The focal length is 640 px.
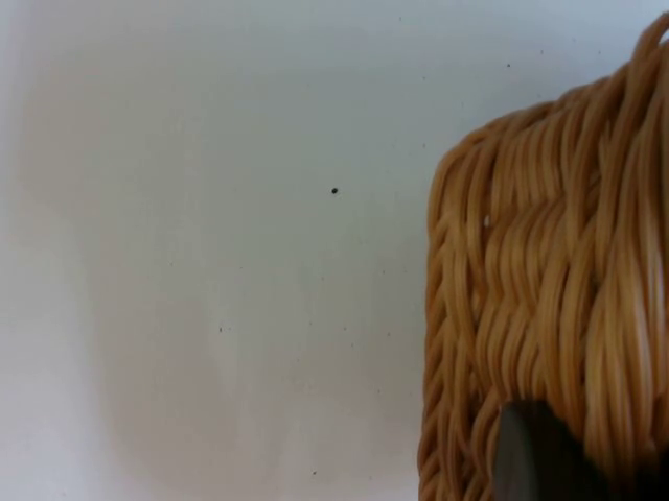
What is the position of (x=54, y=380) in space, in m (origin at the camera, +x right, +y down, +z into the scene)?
(-0.093, 0.039, 0.213)

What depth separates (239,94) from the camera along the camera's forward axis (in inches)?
9.68

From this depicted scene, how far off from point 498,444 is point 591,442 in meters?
0.024

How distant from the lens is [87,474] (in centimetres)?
21.6

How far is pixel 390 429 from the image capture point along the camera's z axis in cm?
26.8

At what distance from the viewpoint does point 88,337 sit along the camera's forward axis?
0.714 ft

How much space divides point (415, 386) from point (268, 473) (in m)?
0.072

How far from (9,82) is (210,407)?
0.129 meters

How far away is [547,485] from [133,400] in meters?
0.170

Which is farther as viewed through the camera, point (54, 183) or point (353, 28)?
point (353, 28)

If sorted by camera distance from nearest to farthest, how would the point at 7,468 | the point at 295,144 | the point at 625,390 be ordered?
the point at 625,390
the point at 7,468
the point at 295,144

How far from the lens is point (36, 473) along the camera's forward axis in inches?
8.22

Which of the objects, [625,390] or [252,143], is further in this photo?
[252,143]

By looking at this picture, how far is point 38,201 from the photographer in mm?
213

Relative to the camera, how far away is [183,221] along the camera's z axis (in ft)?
0.766

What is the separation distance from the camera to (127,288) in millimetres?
224

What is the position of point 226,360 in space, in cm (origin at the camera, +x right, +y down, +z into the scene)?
(-4.2, 3.7, 23.8)
